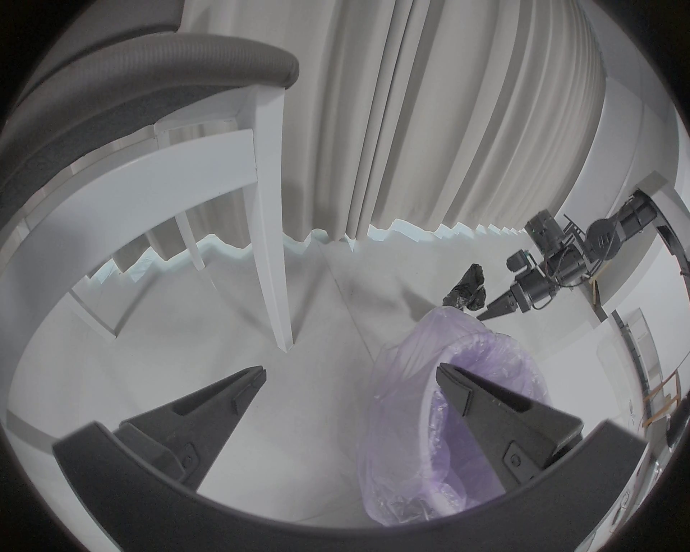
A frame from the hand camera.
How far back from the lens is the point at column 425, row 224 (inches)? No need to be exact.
31 in
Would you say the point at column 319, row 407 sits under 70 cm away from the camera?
yep
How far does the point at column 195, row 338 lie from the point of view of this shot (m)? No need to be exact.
0.34 m
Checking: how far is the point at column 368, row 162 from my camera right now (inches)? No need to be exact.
18 in
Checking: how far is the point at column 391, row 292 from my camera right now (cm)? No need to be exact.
56 cm
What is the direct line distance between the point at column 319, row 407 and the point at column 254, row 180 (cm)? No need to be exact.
38 cm
